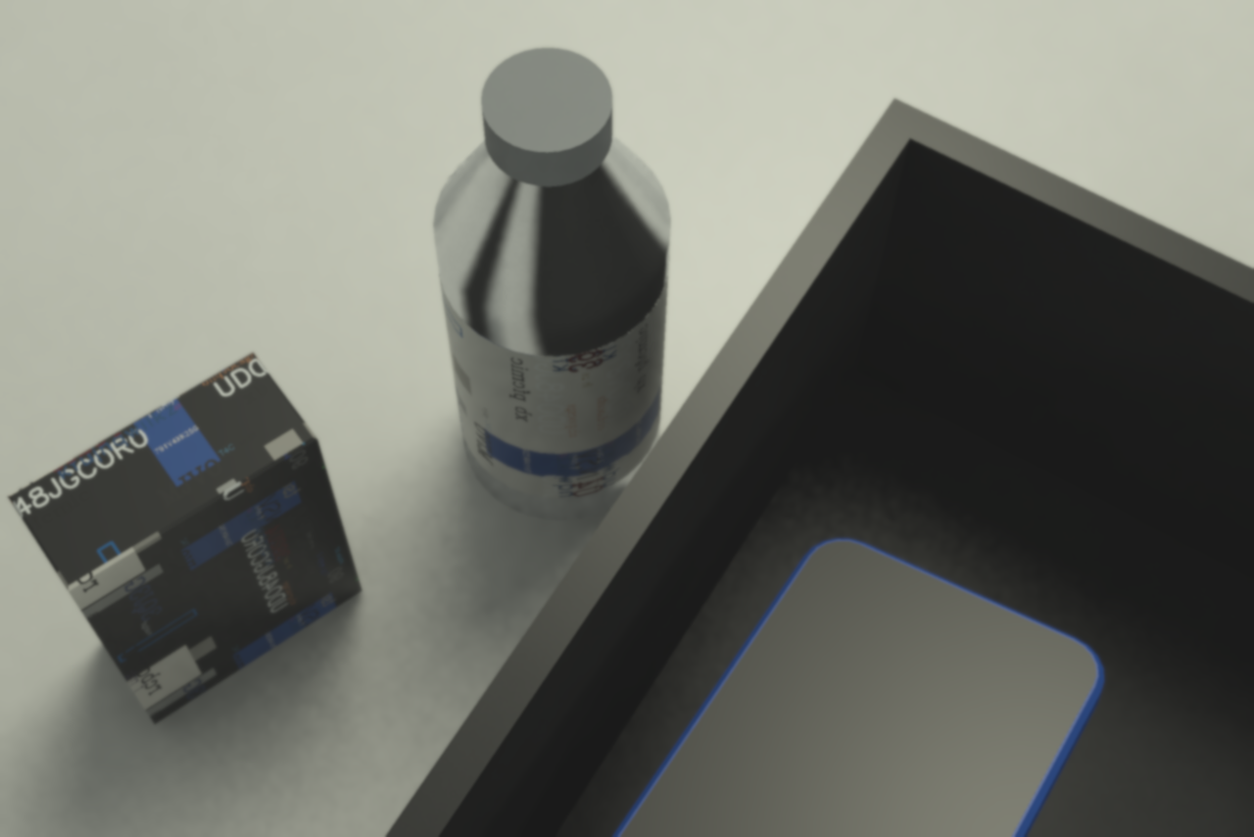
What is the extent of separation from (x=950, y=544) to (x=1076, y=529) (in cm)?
3.8

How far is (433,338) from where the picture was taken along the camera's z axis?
1.870 feet

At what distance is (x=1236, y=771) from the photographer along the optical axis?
0.503m

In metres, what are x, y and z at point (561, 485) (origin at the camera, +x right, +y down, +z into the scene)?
(-0.019, 0.019, 0.520)

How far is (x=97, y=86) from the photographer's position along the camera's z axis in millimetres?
616

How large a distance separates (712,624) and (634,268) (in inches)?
4.92

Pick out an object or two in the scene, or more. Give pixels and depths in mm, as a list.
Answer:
- bottle (554, 290): 438 mm

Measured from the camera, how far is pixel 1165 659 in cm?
51.8

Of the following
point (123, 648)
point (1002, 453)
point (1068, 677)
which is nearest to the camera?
point (1068, 677)

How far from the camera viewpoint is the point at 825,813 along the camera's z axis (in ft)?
1.319

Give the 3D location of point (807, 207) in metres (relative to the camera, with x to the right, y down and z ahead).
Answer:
(0.059, -0.069, 0.595)

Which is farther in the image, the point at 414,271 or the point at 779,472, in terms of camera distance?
the point at 414,271

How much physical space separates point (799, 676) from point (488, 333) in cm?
11.5

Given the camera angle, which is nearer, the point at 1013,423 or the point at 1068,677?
the point at 1068,677

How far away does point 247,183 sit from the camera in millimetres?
598

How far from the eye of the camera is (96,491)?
0.438 meters

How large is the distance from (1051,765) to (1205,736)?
12.1cm

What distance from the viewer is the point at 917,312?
1.701 feet
